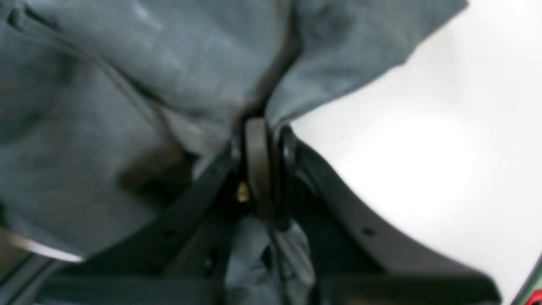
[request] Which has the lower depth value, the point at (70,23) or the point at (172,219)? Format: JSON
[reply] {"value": "point at (172,219)"}
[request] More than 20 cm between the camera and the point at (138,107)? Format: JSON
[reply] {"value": false}
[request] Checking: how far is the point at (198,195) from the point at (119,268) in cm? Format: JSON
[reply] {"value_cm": 2.7}
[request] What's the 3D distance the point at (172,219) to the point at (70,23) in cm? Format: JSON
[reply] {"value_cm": 10.2}
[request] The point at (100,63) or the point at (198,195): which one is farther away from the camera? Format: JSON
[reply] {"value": "point at (100,63)"}
